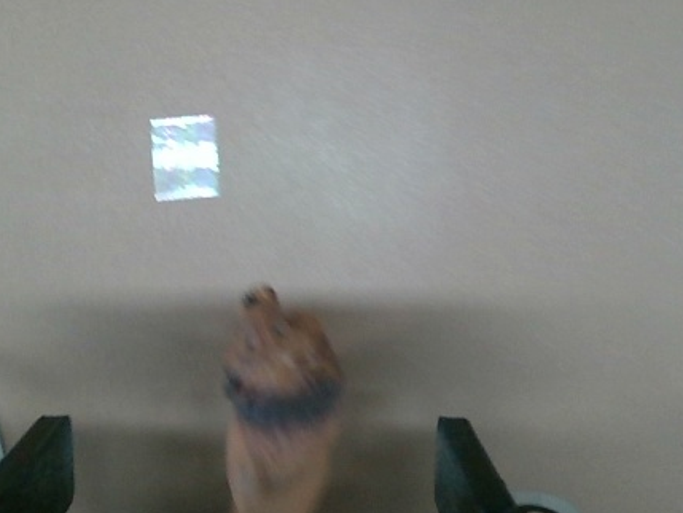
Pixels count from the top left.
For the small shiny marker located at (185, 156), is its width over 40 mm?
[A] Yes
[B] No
B
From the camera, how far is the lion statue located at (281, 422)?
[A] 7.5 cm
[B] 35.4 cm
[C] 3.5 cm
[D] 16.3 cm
D
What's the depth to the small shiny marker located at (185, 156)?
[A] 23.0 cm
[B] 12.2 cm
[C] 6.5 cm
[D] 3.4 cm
A
